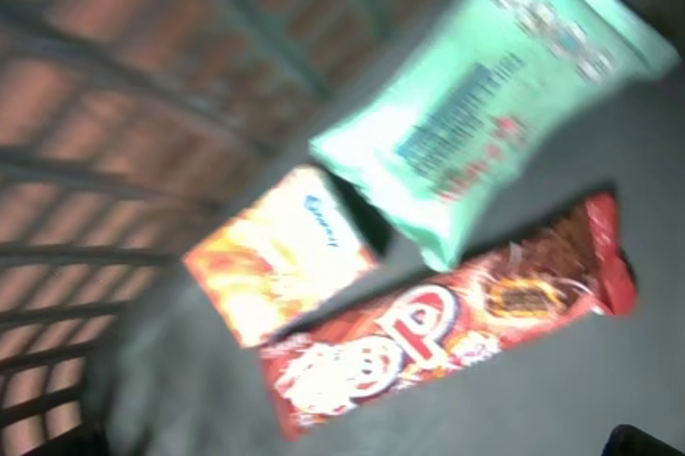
If the gripper must move away from the green packet at pixel x=531, y=49, should it shift right or left in this view?
A: left
B: right
Answer:
A
After giving the photo a quarter turn to the right, is the gripper below or above the green packet at pixel x=531, y=49?
A: above
B: below
Answer:
A
